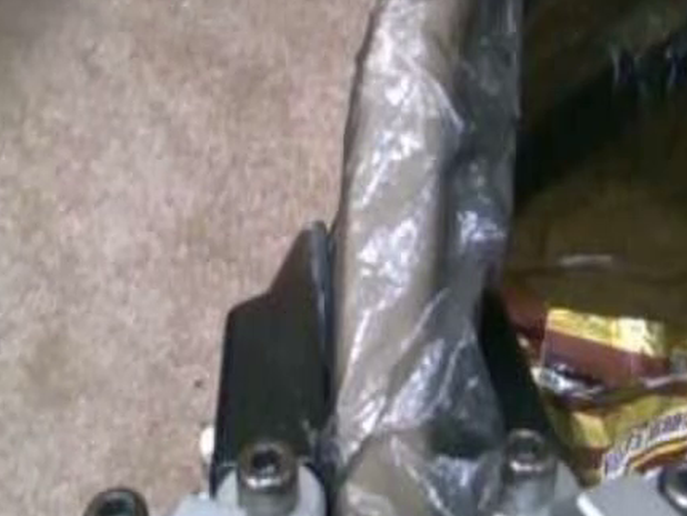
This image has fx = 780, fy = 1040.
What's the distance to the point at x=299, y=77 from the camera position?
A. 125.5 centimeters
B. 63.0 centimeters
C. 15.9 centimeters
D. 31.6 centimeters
B. 63.0 centimeters
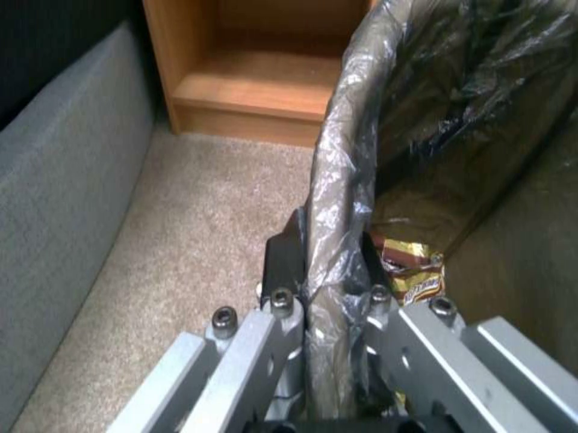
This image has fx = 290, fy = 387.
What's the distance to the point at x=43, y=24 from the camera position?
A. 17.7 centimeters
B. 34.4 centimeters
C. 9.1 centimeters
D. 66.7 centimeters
B. 34.4 centimeters
